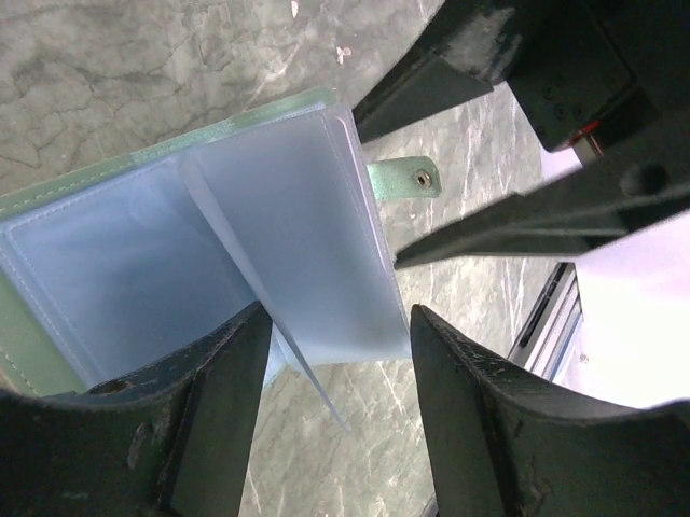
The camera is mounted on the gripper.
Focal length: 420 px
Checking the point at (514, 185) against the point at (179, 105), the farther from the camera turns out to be the point at (514, 185).
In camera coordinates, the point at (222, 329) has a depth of 12cm.
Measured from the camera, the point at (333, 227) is 14cm away.
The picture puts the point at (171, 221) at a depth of 14cm.
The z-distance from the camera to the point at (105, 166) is 13cm.
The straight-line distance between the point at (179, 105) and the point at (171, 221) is 4cm.
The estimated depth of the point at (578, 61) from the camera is 14cm.
